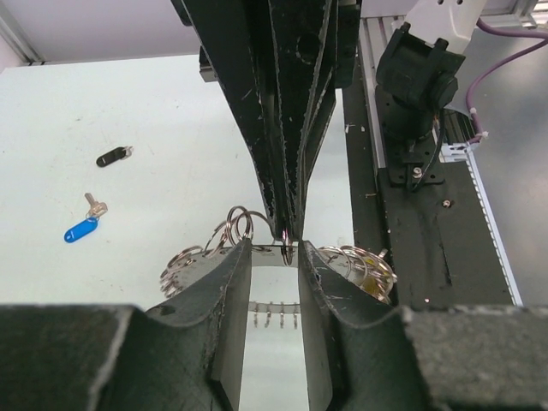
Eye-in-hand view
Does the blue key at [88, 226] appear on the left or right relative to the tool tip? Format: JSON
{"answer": "left"}

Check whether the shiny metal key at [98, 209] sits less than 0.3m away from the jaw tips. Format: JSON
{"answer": false}

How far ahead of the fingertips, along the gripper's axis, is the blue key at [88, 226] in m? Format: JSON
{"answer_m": 0.189}

